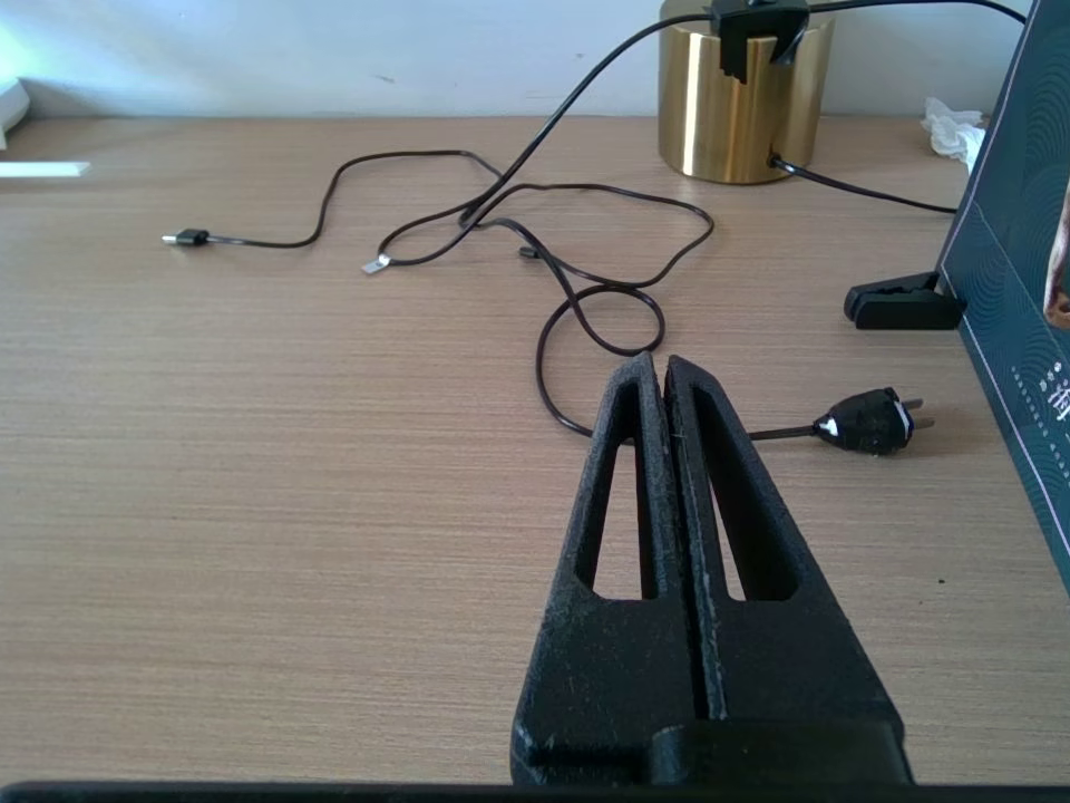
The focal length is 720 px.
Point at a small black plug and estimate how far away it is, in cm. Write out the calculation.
Position in the image: (867, 425)
Edge pixels: (857, 394), (887, 454)
Size in the image = √((887 - 857)² + (454 - 394)²) = 67 px
True size ≈ 3.2 cm
Distance = focal length · true size / size in the image = 720 · 3.2 / 67 = 34.4 cm
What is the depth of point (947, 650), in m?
0.287
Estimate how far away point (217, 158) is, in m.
0.569
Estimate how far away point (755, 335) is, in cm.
41.5
